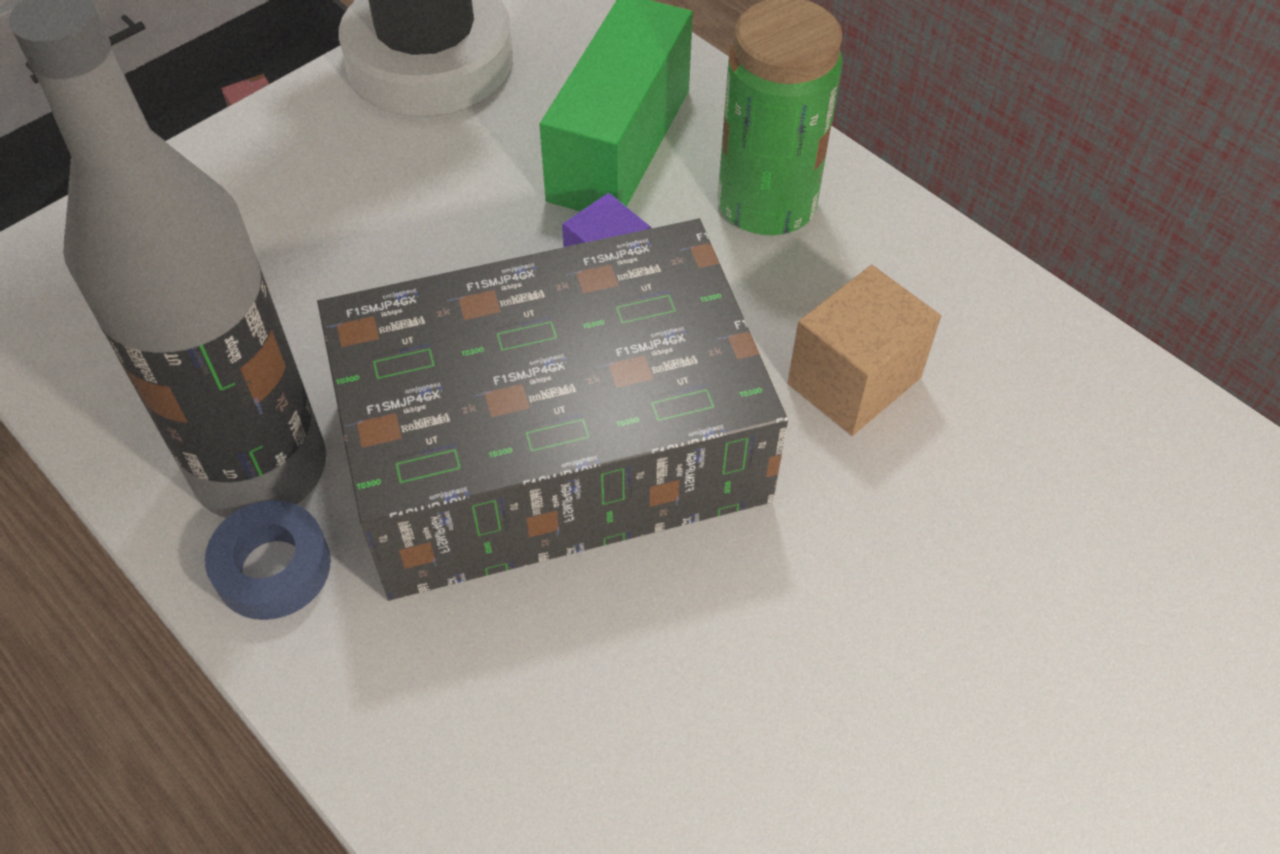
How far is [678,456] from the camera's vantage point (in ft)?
2.031

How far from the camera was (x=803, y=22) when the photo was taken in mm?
703

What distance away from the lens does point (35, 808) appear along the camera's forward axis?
1.438 meters

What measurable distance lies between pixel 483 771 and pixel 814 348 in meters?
0.284

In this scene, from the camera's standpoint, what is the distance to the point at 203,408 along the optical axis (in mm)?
593

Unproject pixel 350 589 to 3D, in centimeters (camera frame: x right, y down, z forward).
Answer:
(-15.2, 8.5, 65.7)

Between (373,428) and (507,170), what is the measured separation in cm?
27.9

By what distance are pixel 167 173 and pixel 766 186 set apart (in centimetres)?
36.7

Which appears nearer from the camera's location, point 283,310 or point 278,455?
point 278,455

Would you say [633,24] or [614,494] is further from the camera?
[633,24]

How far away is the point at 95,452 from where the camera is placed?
2.310 feet

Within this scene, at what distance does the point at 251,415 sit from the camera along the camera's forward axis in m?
0.611

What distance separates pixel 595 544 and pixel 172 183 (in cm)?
28.0

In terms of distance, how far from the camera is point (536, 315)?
656mm

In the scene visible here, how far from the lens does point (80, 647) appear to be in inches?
61.04

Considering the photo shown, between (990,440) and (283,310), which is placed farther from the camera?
(283,310)

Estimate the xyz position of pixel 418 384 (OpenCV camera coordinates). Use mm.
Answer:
(-112, -21, 631)
